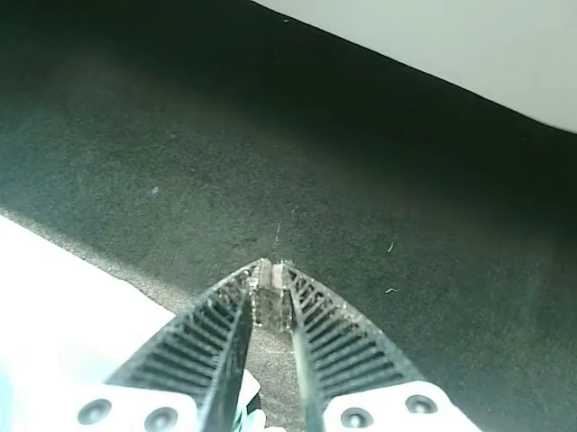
Q: Quick one: depth of the spot at pixel (168,195)? Roughly is fine.
A: 12 inches
Q: Looking at this photo, what's the depth of the spot at pixel (64,52)? Roughly is fine.
A: 13 inches
Q: Tell me the distance from the viewpoint to the spot at pixel (494,227). Roughly is fine.
A: 12 inches
Q: Let me know the depth of the spot at pixel (469,37). Roughly is fine.
A: 12 inches
Q: What's the 3D distance the spot at pixel (105,401) to the spot at pixel (370,180)? Roughly is fine.
A: 10 inches
Q: Which one is more distant from the lens: the spot at pixel (370,180) or the spot at pixel (105,401)?
A: the spot at pixel (370,180)
Q: How far would I have to move to get from the spot at pixel (168,195) to the spot at pixel (469,37) in a straight line? Roughly is fine.
A: 10 inches
